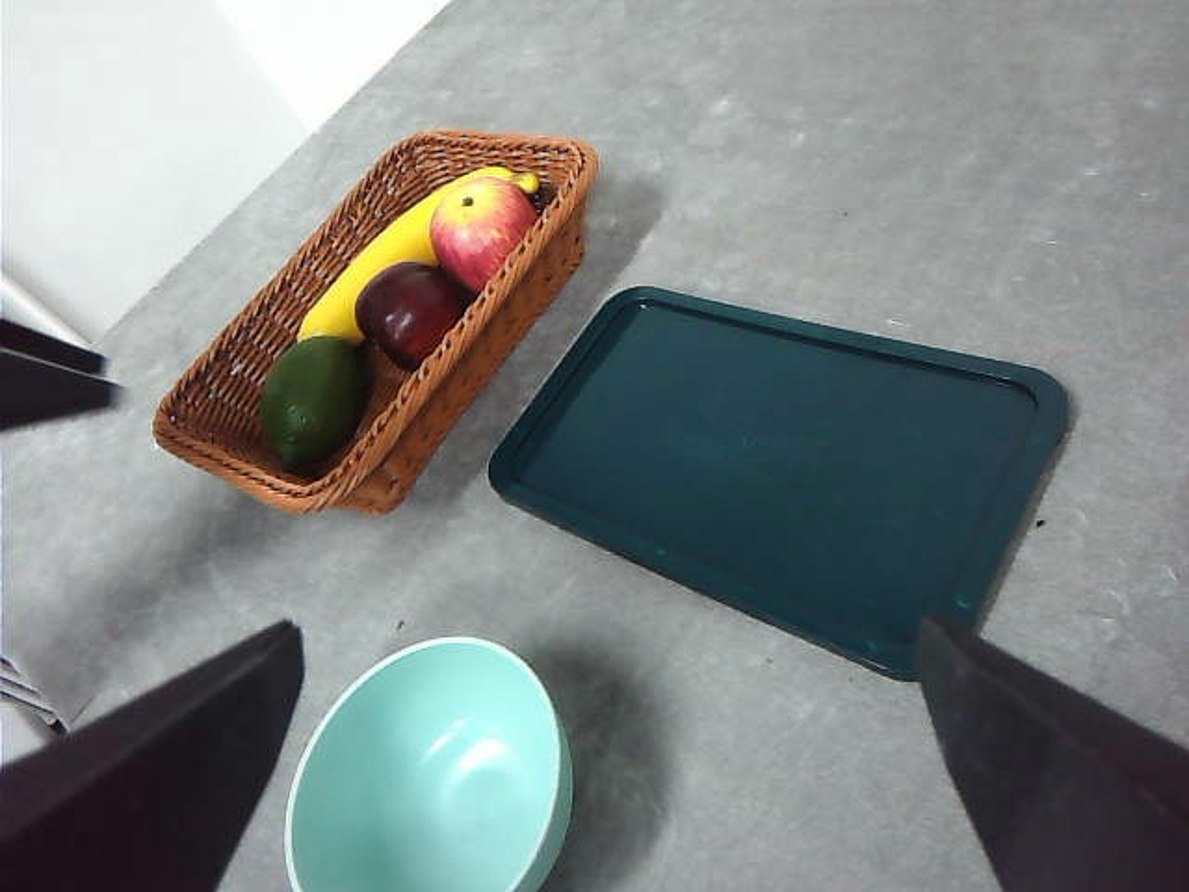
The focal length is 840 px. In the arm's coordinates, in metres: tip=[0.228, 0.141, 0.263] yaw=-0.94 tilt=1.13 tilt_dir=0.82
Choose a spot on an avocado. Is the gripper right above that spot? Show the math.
Avocado: pixel (313, 396)
Going straight down, the gripper lands: below the image
Error right in the image ~ -0.260 m
Error up in the image ~ 0.297 m
Image right, in the arm's axes = (cos(yaw), sin(yaw)) = (cos(-0.94), sin(-0.94)) = (0.590, -0.808)
Image up, in the arm's axes = (-sin(yaw), cos(yaw)) = (0.808, 0.590)
Move = error right * image right + error up * image up = -0.260 * (0.590, -0.808) + 0.297 * (0.808, 0.590) = (0.087, 0.385) m
Goal = tip + move = (0.228, 0.141) + (0.087, 0.385) = (0.315, 0.526) m
Length of the move = sqrt(0.087**2 + 0.385**2) = 0.395 m
Lined up (within 0.02 m)? 0.395 >= 0.02, so no
